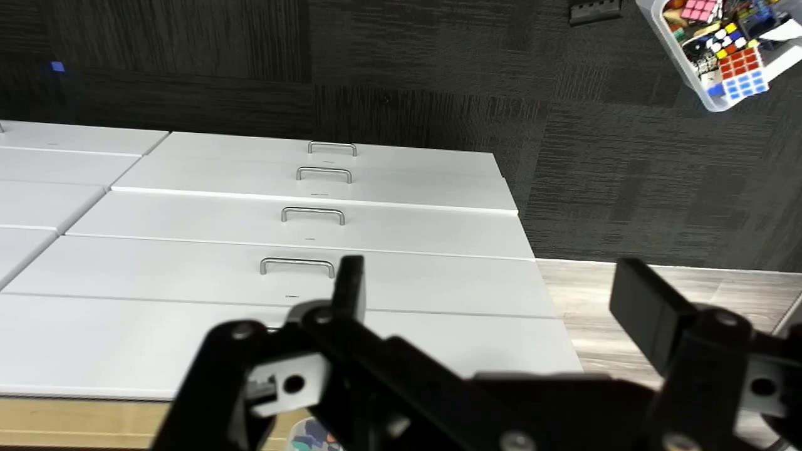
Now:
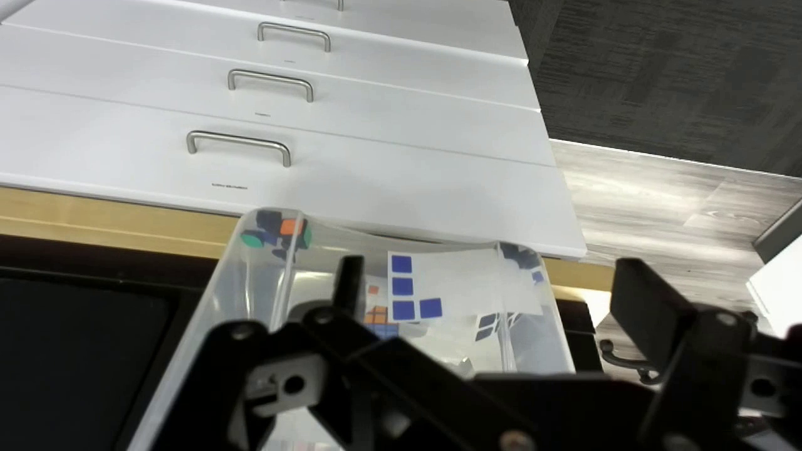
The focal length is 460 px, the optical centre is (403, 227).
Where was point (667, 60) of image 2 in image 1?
[643, 183]
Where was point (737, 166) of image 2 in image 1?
[731, 267]
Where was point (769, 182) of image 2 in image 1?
[766, 279]
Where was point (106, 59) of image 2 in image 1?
[154, 258]
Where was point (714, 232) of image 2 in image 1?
hidden
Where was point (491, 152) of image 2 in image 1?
[498, 309]
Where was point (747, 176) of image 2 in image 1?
[744, 275]
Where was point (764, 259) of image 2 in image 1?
hidden
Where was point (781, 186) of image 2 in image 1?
[779, 282]
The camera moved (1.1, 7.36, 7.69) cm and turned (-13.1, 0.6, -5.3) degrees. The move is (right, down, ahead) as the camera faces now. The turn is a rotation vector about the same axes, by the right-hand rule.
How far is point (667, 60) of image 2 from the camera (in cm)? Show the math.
Same point in image 1: (643, 183)
Lens distortion: small
Without the rotation = (643, 183) rotated by (13.1, -0.6, 5.3) degrees = (655, 97)
Disparity in y = 97 - 60 = 37 px
Pixels from centre = 97 - 227 = -130 px
Depth = (focal length · move down - pixels from centre · move ahead) / disparity = (460 · 7.36 - (-130) · 7.69) / 37 = (3385.6 - (-999.7)) / 37 = 4385.3 / 37 = 118.5 cm
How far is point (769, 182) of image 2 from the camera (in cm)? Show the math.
Same point in image 1: (766, 279)
Lens distortion: small
Without the rotation = (766, 279) rotated by (13.1, -0.6, 5.3) degrees = (754, 206)
Disparity in y = 206 - 182 = 24 px
Pixels from centre = 206 - 227 = -21 px
Depth = (focal length · move down - pixels from centre · move ahead) / disparity = (460 · 7.36 - (-21) · 7.69) / 24 = (3385.6 - (-161.49)) / 24 = 3547.09 / 24 = 147.8 cm
